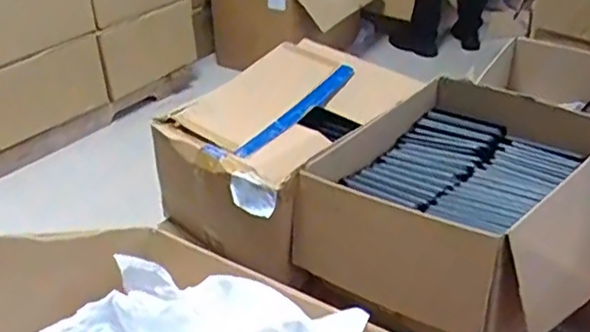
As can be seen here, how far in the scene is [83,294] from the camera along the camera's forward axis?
70.2 cm

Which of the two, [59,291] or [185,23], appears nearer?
[59,291]

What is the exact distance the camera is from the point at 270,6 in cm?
252.6

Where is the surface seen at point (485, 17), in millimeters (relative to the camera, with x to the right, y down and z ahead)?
(828, -646, 2713)

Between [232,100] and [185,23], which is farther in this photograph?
[185,23]

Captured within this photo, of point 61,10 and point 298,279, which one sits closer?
point 298,279

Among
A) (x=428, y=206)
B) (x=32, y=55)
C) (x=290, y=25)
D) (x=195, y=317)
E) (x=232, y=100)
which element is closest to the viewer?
(x=195, y=317)

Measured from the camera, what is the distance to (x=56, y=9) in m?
2.053

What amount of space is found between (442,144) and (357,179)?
19.6cm

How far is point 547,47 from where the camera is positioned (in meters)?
1.423

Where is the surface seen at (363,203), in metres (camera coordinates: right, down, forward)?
(0.114, 0.062, 1.037)

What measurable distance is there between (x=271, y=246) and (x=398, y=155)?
12.65 inches

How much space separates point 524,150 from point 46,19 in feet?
5.174

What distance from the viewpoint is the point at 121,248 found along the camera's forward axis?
769 millimetres

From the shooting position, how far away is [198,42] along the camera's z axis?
105.75 inches

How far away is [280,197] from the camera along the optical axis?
42.90 inches

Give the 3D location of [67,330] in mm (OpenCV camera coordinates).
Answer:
(-236, 171, 649)

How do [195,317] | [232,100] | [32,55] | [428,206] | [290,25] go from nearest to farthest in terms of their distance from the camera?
[195,317], [428,206], [232,100], [32,55], [290,25]

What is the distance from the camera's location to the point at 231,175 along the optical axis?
1.128 m

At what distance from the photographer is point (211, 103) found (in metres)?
1.402

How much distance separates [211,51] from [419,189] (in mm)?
1899

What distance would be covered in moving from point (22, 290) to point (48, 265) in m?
0.036

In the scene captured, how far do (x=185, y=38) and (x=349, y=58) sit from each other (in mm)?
1225
